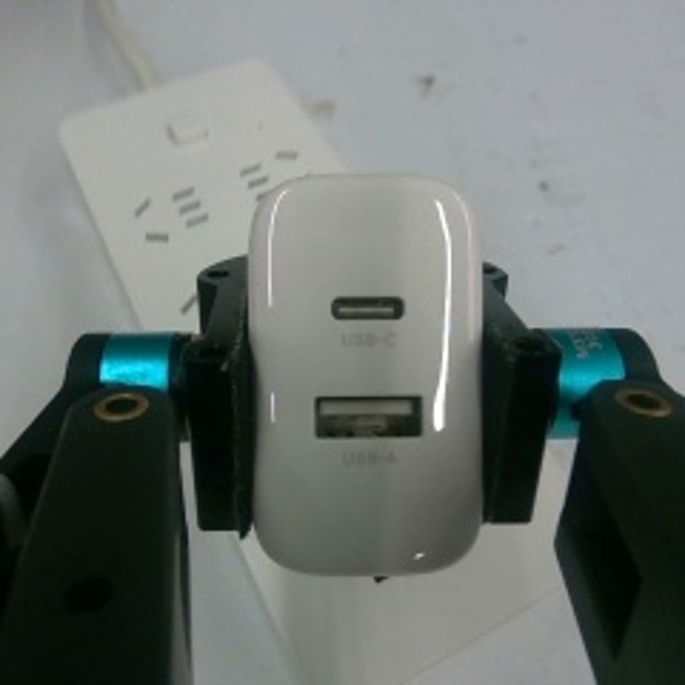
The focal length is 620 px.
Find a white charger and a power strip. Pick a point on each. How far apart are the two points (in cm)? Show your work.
White charger: at (366, 261), depth ≈ 9.5 cm
Power strip: at (181, 152), depth ≈ 21.8 cm
Gap across the image ≈ 7.5 cm
Depth gap = 21.8 − 9.5 = 12.3 cm
Distance = √(gap across the image² + depth gap²) = √(7.5² + 12.3²) = 14.4 cm
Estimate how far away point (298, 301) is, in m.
0.095
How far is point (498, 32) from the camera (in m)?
0.299
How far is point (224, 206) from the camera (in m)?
0.207
